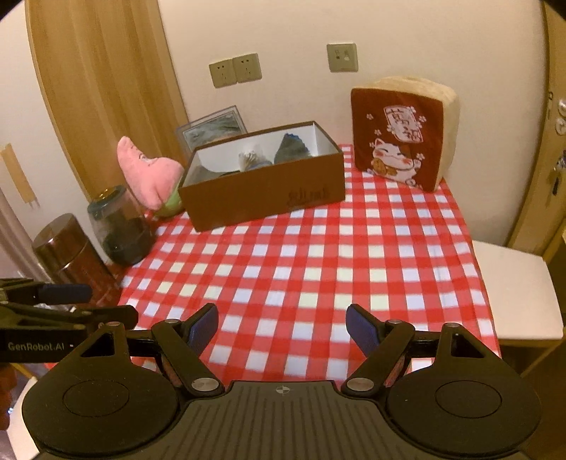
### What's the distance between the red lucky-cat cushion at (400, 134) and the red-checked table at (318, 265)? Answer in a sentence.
The red-checked table at (318, 265) lies at a distance from the red lucky-cat cushion at (400, 134) of about 34.9 cm.

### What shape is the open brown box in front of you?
The brown box is rectangular.

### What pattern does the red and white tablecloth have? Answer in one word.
Checked

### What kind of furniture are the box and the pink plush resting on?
They are resting on a table covered with a cloth.

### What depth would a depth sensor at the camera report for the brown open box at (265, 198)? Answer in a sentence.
The camera depth at the brown open box at (265, 198) is 54.2 cm.

